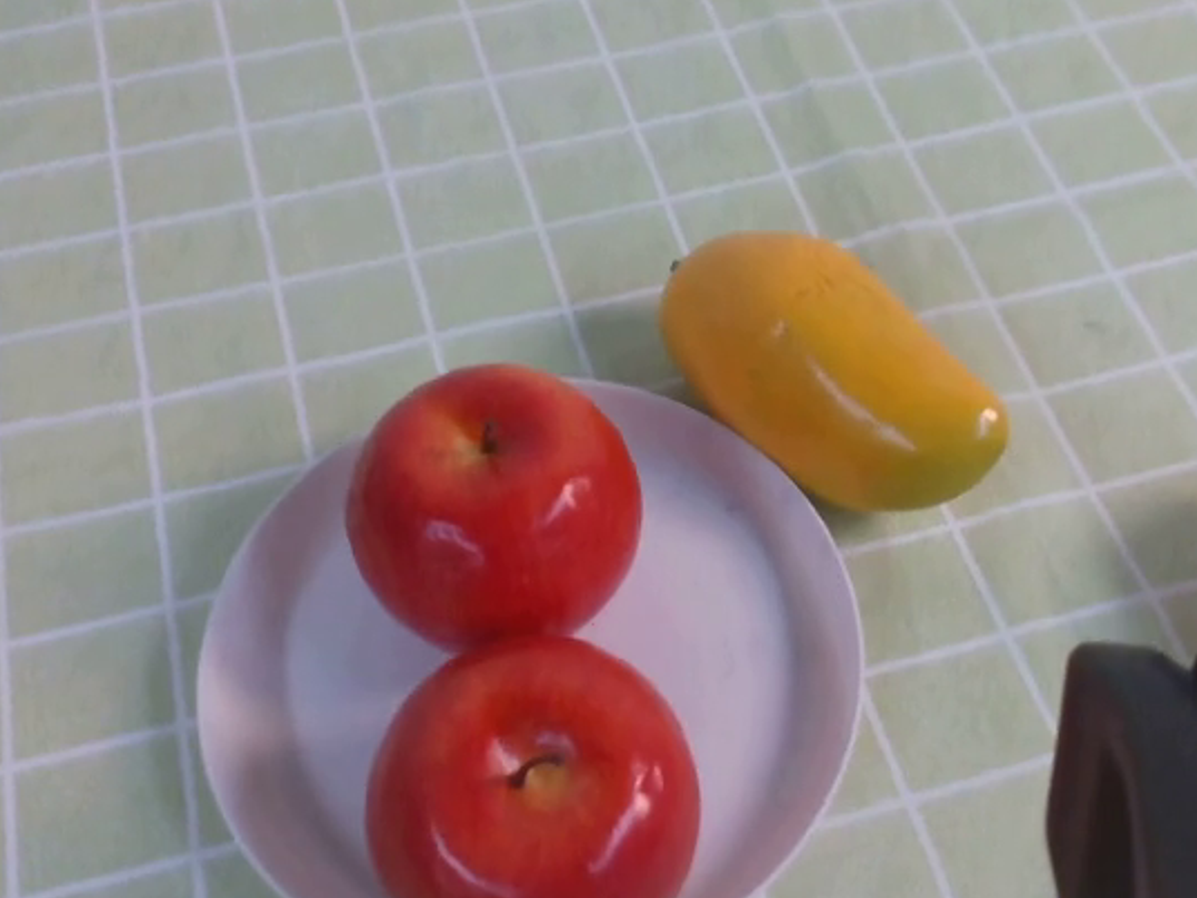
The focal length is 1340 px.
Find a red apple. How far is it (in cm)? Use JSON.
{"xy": [496, 499], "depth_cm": 33.3}
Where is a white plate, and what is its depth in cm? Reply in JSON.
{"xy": [735, 606], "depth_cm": 39.8}
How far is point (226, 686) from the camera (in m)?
0.37
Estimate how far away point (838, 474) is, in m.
0.40
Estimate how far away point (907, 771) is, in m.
0.37
